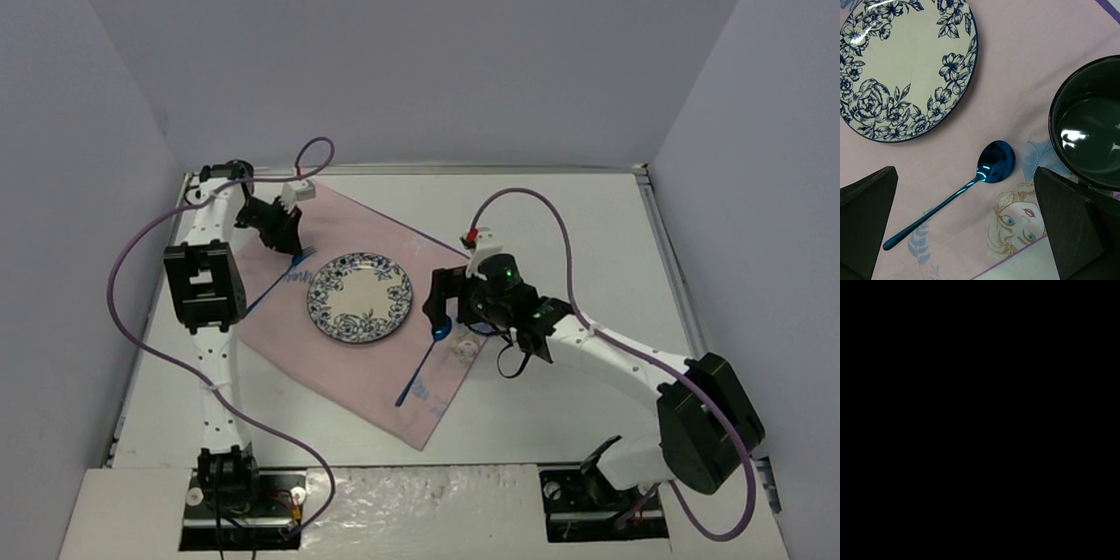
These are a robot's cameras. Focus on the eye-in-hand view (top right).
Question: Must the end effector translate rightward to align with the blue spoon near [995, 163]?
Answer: Yes.

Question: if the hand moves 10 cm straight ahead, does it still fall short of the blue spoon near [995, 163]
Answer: No.

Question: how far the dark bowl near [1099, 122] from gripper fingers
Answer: 154 mm.

